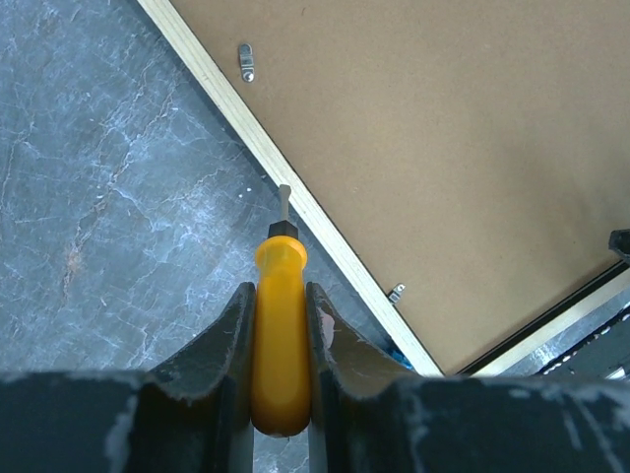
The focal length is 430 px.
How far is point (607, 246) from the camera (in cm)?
33.8
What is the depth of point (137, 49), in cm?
26.8
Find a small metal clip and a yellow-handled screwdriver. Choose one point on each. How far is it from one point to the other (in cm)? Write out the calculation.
Small metal clip: pixel (247, 59), depth ≈ 26.9 cm
Yellow-handled screwdriver: pixel (282, 290), depth ≈ 12.6 cm
Gap across the image ≈ 13.0 cm
Depth gap = 26.9 - 12.6 = 14.3 cm
Straight-line distance = √(gap across the image² + depth gap²) = √(13.0² + 14.3²) = 19.3 cm
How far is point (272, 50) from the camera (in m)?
0.27
